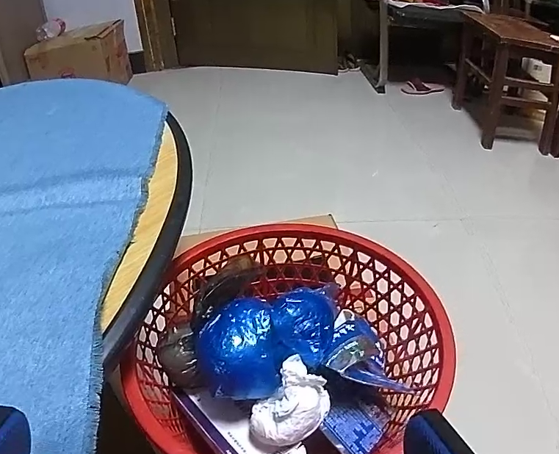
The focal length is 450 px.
How far back from the lens is the white paper wad? Roughly is fine. Reply in plain English. Don't guess: give none if it isn't shown. -> Relative to the camera, the white paper wad sits at a depth of 286 mm.
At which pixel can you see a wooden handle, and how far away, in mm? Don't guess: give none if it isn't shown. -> none
What distance separates the point at (514, 355) from the point at (261, 178)? Roughly is fine. Reply in plain English. -> The direct distance between the point at (514, 355) and the point at (261, 178) works out to 985 mm.
Point to the round table, then give the depth in mm. Don't guess: give none if it isn't shown. -> (179, 198), 370 mm
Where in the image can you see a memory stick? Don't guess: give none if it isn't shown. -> none
In this image, which is closer: the point at (11, 108) or the cardboard box at (80, 51)? Reply in plain English. Don't guess: give none if it isn't shown. -> Of the point at (11, 108) and the cardboard box at (80, 51), the one in front from the camera's view is the point at (11, 108).
